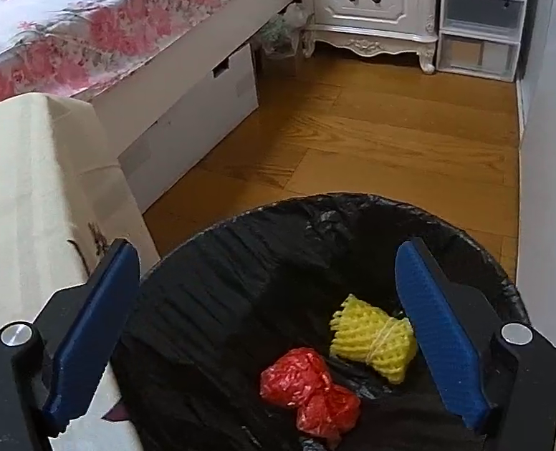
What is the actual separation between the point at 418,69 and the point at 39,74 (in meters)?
1.34

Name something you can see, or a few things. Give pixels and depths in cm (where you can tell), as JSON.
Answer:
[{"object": "red wrapper", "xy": [309, 392], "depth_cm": 29.5}, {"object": "yellow foam net", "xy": [372, 338]}, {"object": "floral cover", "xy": [51, 8], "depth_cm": 68.0}]

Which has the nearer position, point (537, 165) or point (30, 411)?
point (30, 411)

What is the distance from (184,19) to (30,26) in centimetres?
41.6

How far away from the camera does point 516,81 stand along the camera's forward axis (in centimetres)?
141.1

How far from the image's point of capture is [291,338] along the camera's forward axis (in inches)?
13.30

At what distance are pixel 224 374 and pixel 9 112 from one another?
0.30 meters

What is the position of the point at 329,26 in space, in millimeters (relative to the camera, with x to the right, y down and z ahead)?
(198, -733, 1512)

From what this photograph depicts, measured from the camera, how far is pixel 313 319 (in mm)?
348

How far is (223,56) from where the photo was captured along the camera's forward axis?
119.2cm

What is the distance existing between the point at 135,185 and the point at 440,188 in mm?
786

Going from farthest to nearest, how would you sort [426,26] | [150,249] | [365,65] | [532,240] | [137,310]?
1. [365,65]
2. [426,26]
3. [532,240]
4. [150,249]
5. [137,310]

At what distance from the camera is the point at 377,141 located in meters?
1.27

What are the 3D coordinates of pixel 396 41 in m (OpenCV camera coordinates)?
(0.438, -0.652, 1.464)

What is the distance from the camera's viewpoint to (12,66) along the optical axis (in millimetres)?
601

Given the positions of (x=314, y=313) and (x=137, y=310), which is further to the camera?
(x=314, y=313)

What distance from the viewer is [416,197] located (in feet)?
3.60

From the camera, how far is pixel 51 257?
22.8cm
